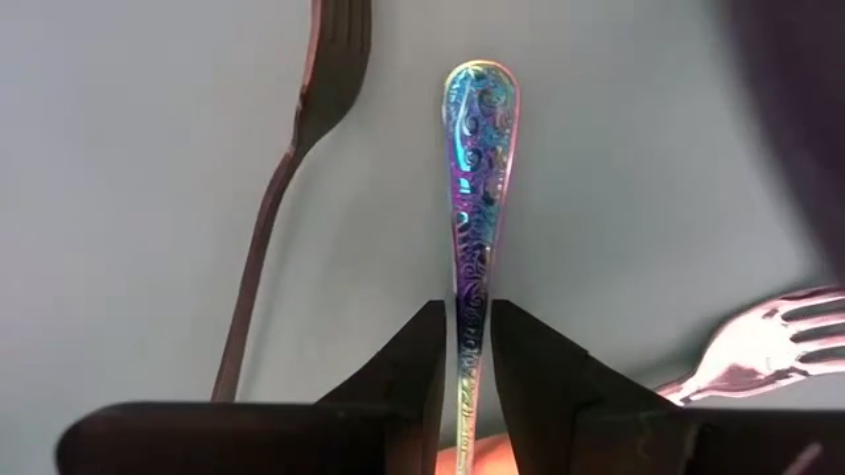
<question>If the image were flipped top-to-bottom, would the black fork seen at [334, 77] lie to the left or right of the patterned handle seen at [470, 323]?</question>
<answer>left</answer>
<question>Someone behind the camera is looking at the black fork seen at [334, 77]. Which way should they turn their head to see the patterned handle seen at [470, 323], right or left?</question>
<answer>right</answer>
